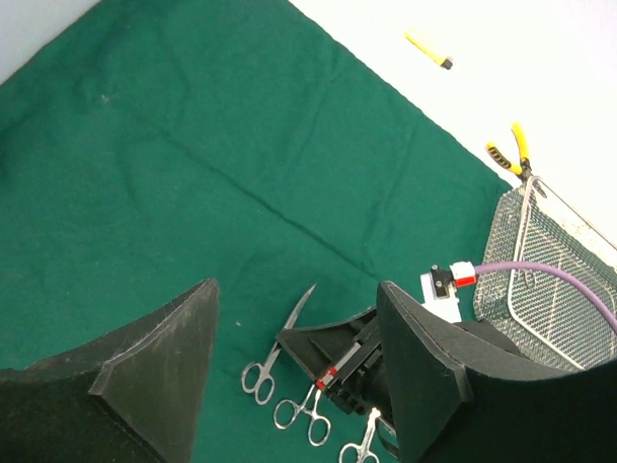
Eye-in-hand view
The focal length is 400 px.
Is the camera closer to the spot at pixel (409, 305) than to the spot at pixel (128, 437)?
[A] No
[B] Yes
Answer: [A]
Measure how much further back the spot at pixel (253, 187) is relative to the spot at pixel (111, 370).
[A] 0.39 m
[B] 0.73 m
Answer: [A]
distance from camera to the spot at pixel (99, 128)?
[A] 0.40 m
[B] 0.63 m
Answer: [A]
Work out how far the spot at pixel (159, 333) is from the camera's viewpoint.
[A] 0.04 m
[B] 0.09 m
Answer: [B]
